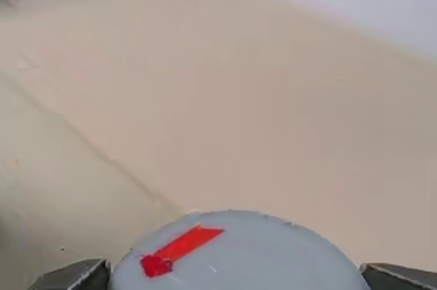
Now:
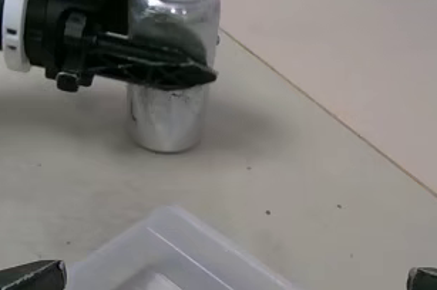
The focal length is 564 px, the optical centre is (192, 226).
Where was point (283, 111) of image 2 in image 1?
hidden
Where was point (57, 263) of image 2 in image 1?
on the gripper
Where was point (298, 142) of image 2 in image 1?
out of view
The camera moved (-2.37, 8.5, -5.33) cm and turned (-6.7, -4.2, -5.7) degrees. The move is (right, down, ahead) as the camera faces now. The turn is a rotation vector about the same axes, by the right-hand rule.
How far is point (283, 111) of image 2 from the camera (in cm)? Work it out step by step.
Same point in image 1: hidden, so can't triangulate
Depth ~ 41.0 cm
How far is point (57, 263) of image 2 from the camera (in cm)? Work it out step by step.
Same point in image 1: it moves with the camera, so can't triangulate
Depth ~ 10.2 cm
